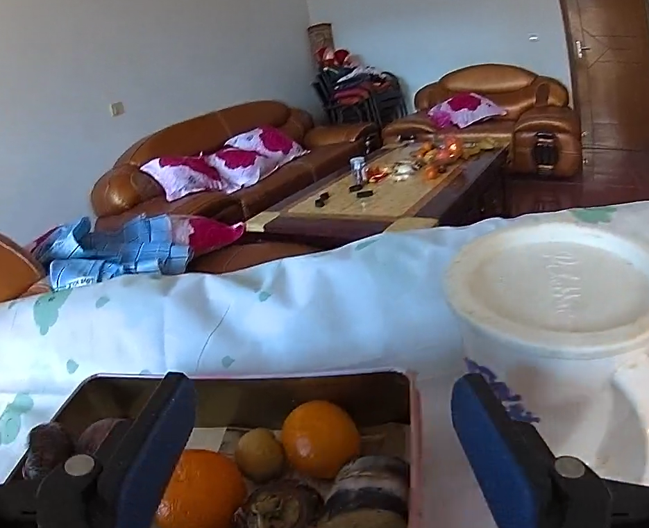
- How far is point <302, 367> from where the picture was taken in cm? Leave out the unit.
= 25.6
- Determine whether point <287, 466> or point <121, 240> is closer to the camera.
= point <287, 466>
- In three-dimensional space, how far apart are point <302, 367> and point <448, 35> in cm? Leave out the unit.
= 420.9
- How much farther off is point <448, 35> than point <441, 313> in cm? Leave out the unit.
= 333.8
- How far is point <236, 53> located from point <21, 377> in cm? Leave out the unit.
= 371.0
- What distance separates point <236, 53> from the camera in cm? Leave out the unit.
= 340.4
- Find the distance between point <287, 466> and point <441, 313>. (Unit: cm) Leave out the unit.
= 12.5
